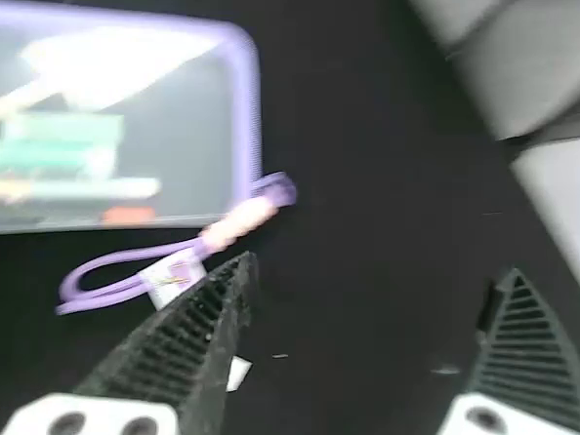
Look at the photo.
What's the spatial distance between the surface at (343, 61) and the surface at (98, 146)?
approx. 19.2 cm
Which lies at the greater depth: the surface at (549, 100) or the surface at (343, 61)?
the surface at (549, 100)
Which is nearer in depth, the surface at (98, 146) or the surface at (360, 390)?
the surface at (98, 146)
Does the gap between the lens and the surface at (272, 412) exceed 50 cm? Yes or no?
no
